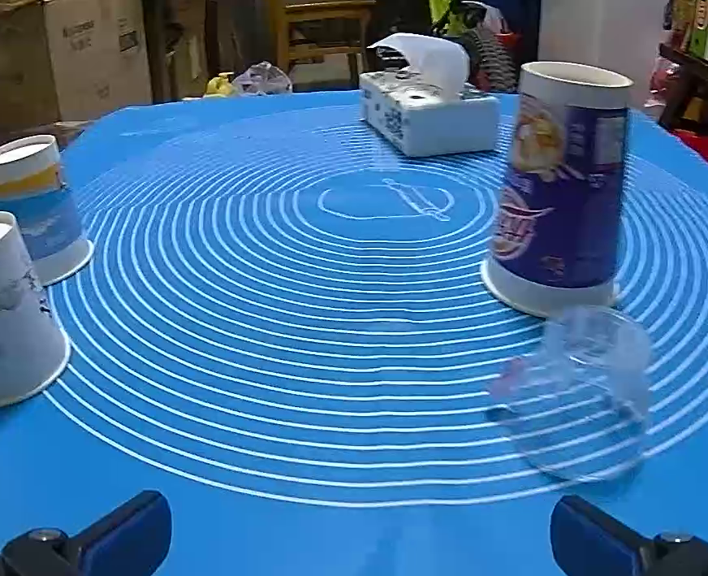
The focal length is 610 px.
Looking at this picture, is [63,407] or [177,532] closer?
[177,532]

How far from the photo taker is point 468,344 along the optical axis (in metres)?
0.289

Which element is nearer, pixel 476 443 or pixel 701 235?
pixel 476 443

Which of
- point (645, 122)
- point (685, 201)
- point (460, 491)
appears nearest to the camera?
point (460, 491)

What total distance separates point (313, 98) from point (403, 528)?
1.920 feet

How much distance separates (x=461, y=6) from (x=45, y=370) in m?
1.205

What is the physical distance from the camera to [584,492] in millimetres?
209

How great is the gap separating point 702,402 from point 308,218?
27.4cm

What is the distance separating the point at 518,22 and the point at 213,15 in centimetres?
113.7

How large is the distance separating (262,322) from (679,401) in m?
0.209

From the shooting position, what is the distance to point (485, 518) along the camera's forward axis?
20.2cm

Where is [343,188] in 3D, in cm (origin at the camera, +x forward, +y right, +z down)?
(45.5, -0.8, -7.6)

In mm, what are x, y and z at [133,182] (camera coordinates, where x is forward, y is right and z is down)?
(493, -188, -93)

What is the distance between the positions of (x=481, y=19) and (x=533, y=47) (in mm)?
226

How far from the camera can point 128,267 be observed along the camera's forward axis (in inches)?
14.37

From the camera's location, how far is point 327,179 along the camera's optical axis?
47.4cm

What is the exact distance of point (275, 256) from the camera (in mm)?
369

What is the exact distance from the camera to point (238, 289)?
0.338 m

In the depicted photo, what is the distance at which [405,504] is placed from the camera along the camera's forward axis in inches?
8.22

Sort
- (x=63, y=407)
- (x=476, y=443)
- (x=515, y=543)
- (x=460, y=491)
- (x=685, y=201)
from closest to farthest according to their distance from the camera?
(x=515, y=543) < (x=460, y=491) < (x=476, y=443) < (x=63, y=407) < (x=685, y=201)

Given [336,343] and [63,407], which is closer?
[63,407]

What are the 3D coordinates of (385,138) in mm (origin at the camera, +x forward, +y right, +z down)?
(559, 29, -141)

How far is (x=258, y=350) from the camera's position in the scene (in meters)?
0.290
